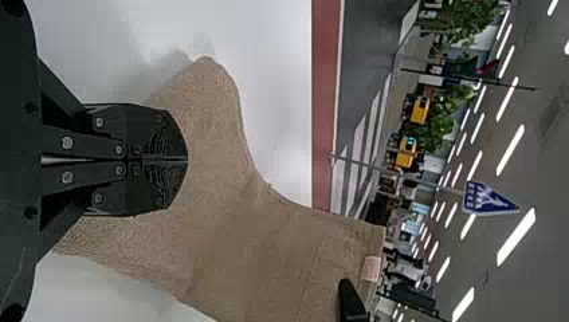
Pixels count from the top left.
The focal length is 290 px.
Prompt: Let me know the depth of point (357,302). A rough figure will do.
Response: 0.3 m.

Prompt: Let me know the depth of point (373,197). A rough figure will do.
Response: 9.5 m.

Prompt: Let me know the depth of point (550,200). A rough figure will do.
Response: 3.9 m.

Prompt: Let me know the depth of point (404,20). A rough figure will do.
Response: 6.0 m.

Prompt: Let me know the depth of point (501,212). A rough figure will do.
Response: 2.8 m.

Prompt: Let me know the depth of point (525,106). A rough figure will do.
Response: 6.0 m.

